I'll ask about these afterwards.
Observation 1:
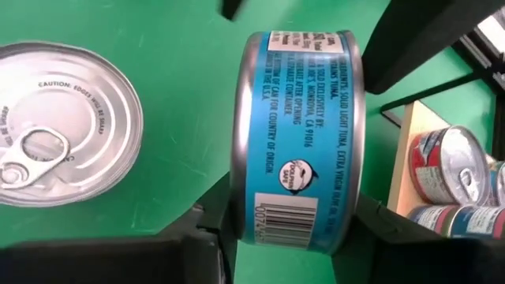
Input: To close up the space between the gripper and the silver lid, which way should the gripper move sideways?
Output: left
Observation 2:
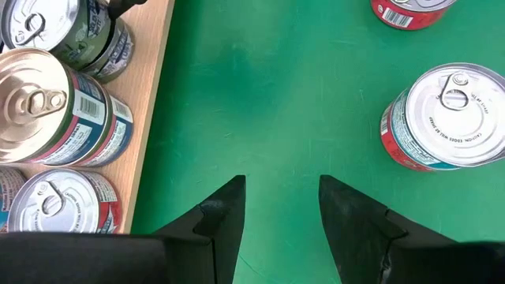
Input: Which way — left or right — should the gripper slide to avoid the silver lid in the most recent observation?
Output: left
